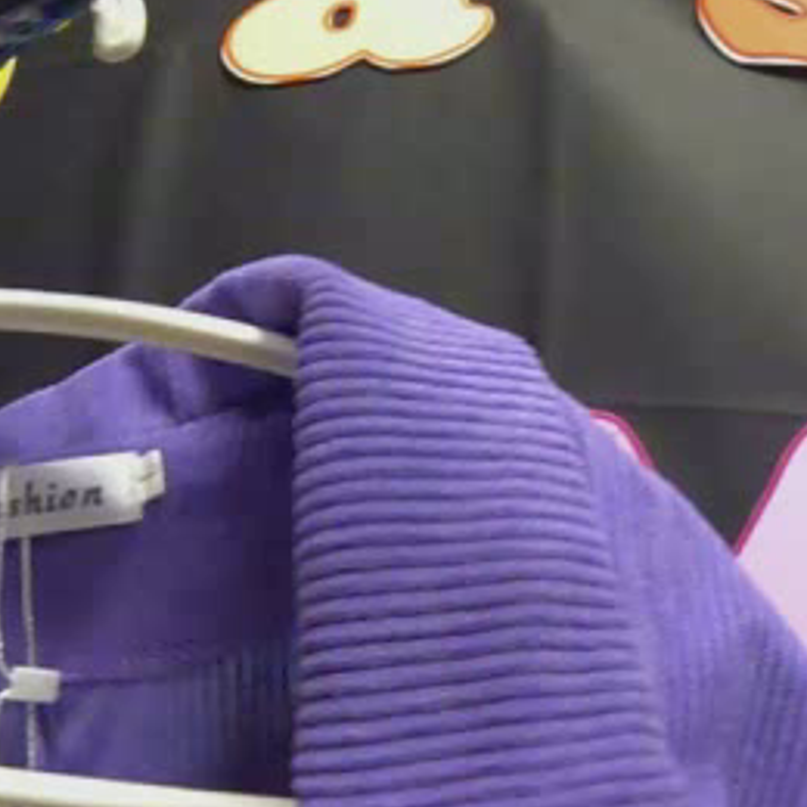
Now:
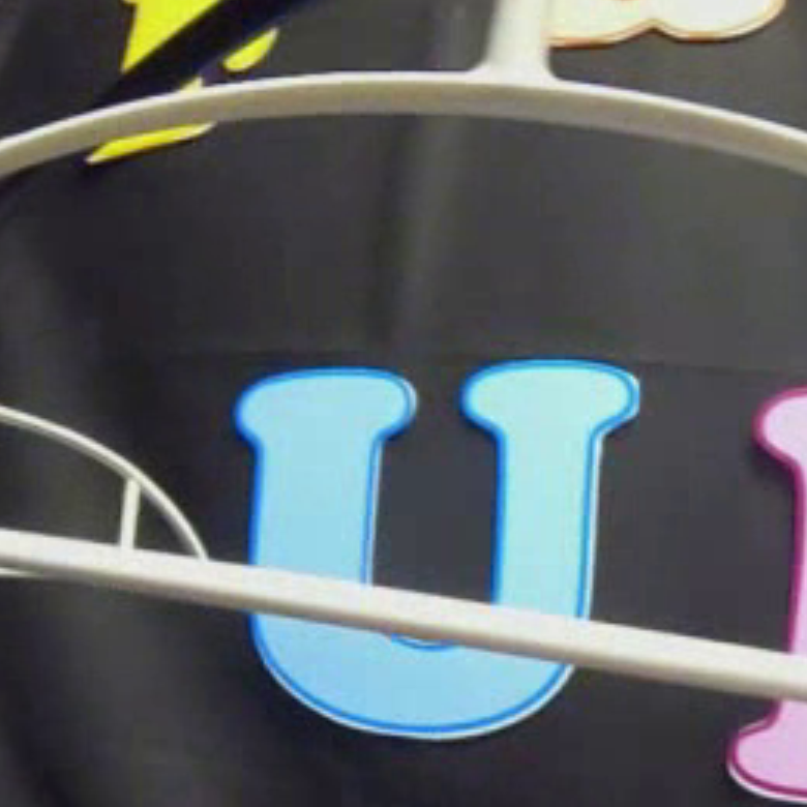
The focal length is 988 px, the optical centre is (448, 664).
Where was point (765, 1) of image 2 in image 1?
[474, 24]
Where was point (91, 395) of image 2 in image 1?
out of view
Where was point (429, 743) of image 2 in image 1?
hidden
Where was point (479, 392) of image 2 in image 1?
hidden
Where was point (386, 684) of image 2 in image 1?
hidden
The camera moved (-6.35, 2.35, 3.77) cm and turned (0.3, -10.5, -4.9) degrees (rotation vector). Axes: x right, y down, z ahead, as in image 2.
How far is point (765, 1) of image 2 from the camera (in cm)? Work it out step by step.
Same point in image 1: (474, 24)
Lens distortion: too large to triangulate
Estimated depth: about 58.6 cm
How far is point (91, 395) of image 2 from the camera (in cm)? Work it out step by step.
Same point in image 1: out of view, so can't triangulate
Estimated depth: about 83.4 cm
